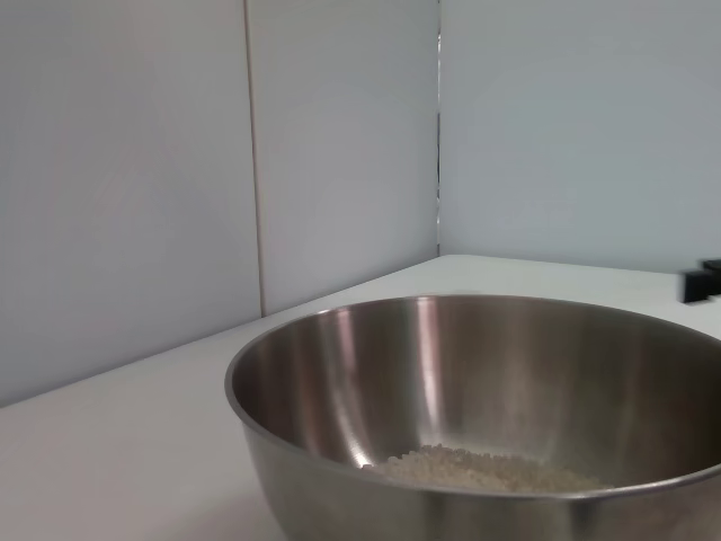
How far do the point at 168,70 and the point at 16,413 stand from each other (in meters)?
0.294

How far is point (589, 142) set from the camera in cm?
86.4

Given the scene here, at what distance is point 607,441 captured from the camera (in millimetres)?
348

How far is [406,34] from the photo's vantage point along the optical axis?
0.874 metres

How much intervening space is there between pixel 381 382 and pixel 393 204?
532mm

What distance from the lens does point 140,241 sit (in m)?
0.572

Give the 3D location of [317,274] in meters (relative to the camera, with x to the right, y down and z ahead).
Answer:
(-0.040, 0.001, 0.773)

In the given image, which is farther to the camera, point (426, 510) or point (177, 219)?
point (177, 219)

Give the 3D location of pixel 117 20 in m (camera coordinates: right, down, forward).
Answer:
(-0.181, -0.194, 0.533)

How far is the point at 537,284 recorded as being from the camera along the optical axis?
80.5 cm

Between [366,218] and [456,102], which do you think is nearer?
[366,218]

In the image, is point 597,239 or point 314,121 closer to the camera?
point 314,121

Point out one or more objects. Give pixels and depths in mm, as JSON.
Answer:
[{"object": "bowl", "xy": [473, 372], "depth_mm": 393}, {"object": "rice", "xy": [473, 467], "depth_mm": 375}]

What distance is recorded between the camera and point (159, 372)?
0.552 metres

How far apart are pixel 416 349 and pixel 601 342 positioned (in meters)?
0.099

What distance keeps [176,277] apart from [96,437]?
195 mm

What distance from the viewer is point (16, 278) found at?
1.617ft

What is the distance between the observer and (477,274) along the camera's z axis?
869 mm
